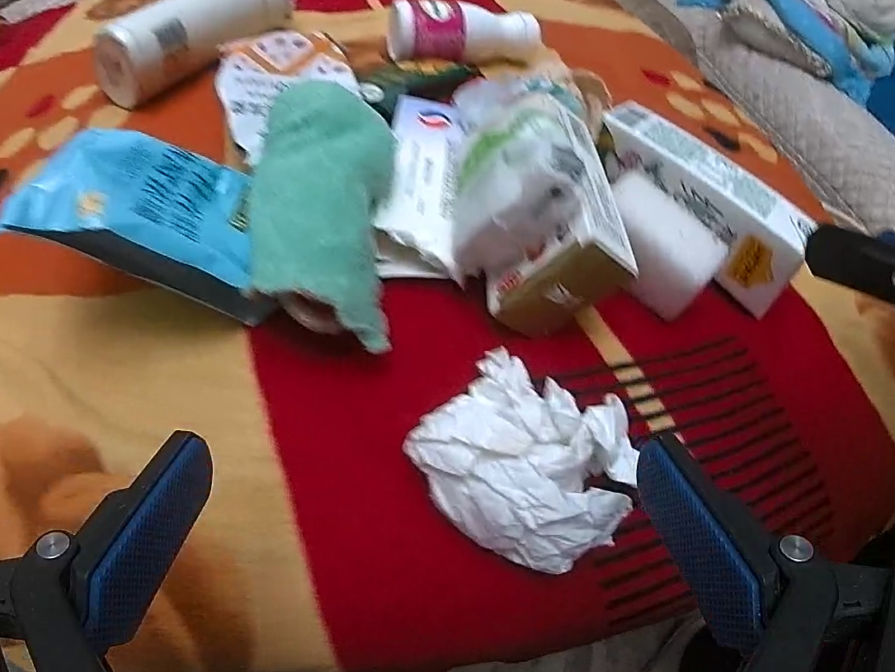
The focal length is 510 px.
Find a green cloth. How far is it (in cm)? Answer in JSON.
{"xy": [323, 177], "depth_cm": 17.8}
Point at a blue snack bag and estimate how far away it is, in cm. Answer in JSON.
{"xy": [126, 199], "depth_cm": 14.8}
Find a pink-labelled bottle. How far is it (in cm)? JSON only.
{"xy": [456, 31], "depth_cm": 31.8}
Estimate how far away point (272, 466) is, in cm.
15.3
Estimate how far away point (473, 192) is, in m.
0.184
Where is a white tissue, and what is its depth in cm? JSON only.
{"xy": [506, 456], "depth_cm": 13.3}
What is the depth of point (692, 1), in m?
1.160
